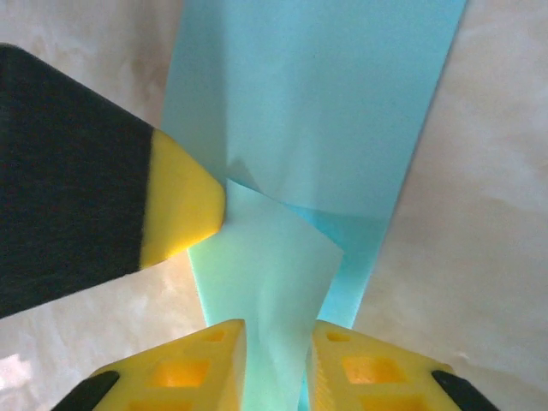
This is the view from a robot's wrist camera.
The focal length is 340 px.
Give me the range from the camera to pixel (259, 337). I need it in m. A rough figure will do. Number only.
0.11

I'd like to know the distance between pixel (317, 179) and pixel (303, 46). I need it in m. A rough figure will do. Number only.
0.04

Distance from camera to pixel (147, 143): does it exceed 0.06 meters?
yep

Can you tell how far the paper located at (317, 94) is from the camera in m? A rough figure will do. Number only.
0.10

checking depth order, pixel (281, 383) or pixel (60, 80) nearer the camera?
pixel (60, 80)

